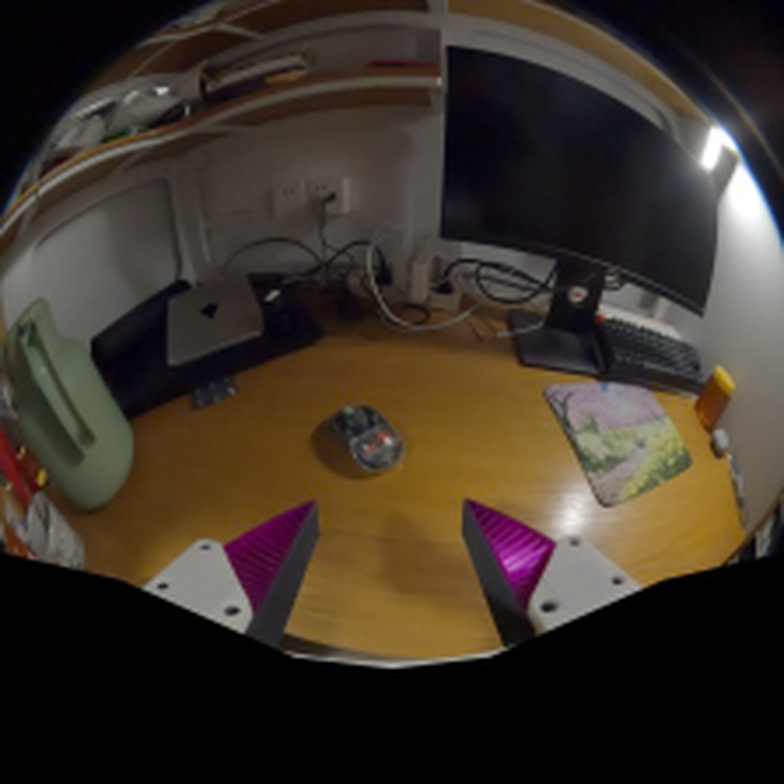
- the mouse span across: 50 mm
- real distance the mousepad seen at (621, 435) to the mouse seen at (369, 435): 364 mm
